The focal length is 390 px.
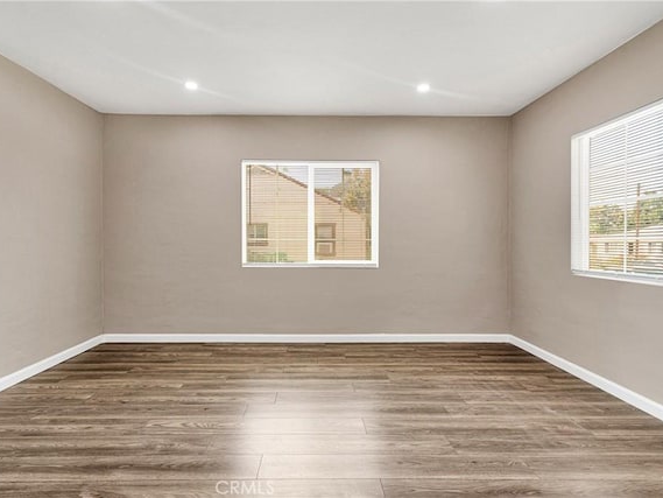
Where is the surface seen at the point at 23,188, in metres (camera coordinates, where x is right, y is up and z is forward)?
(-2.54, 0.50, 3.17)

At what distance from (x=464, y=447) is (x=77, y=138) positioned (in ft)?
14.2

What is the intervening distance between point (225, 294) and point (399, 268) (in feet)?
6.54

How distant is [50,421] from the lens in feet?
7.96

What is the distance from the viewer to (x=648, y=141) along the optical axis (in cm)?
282

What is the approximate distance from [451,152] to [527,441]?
3149 mm

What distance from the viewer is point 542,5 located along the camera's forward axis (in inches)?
95.8

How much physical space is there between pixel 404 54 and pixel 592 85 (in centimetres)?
158

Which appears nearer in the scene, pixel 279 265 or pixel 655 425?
pixel 655 425

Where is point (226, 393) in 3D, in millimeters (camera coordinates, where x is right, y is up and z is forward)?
(-785, -1081, 2922)

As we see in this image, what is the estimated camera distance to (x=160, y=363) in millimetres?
3663

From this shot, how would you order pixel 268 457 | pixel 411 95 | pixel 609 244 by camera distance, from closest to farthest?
pixel 268 457
pixel 609 244
pixel 411 95

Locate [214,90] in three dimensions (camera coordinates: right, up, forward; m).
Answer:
(-1.09, 1.47, 3.63)

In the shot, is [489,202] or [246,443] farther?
[489,202]

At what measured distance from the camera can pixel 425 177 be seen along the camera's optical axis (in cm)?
451

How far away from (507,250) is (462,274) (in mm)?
596

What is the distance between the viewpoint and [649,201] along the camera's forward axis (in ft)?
9.22

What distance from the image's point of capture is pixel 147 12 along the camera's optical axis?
241 cm

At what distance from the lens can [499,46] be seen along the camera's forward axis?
2.91 meters

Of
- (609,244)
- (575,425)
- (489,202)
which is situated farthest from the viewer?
(489,202)

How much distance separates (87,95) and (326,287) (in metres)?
3.12

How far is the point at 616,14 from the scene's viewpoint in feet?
8.30
